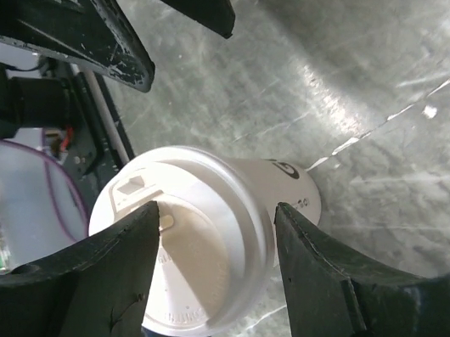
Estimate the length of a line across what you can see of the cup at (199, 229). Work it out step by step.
Real span ≈ 8.2 cm
Edge pixels: (121, 170), (267, 281)
Span in the image = sqrt((267 - 121)^2 + (281 - 170)^2) = 183 px
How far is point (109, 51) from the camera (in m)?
0.130
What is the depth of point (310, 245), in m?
0.093
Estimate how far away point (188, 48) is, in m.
0.296
